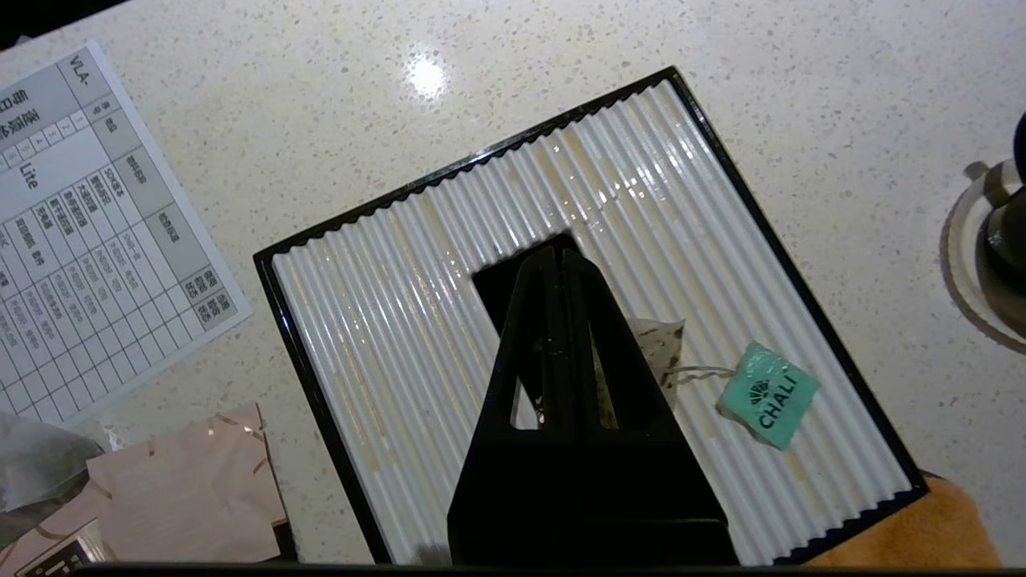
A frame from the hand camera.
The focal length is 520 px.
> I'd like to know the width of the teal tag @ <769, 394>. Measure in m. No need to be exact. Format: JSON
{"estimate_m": 0.02}
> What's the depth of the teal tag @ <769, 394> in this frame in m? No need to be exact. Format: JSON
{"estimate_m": 0.13}
